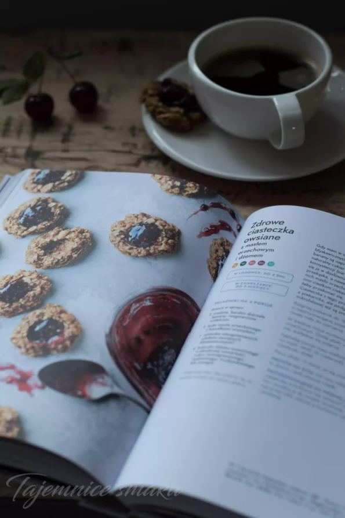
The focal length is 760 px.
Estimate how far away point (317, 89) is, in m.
0.48
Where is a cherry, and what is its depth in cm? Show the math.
Pixel: (83, 96)
Opposite edges: (81, 82), (86, 112)
Size in pixels = sqrt((86 - 81)^2 + (112 - 82)^2) = 30 px
Actual size ≈ 2.2 cm
Distance = focal length * actual size / size in pixels = 760 * 2.2 / 30 = 55.7 cm
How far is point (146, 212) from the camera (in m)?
0.44
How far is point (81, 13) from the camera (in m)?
0.64
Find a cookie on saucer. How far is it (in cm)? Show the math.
Pixel: (172, 104)
Opposite edges: (145, 87), (199, 122)
Size in pixels = sqrt((199 - 145)^2 + (122 - 87)^2) = 64 px
Actual size ≈ 4.5 cm
Distance = focal length * actual size / size in pixels = 760 * 4.5 / 64 = 53.4 cm
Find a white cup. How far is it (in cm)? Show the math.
Pixel: (260, 108)
Opposite edges: (197, 37), (311, 117)
Size in pixels = sqrt((311 - 197)^2 + (117 - 37)^2) = 139 px
Actual size ≈ 9.0 cm
Distance = focal length * actual size / size in pixels = 760 * 9.0 / 139 = 49.2 cm
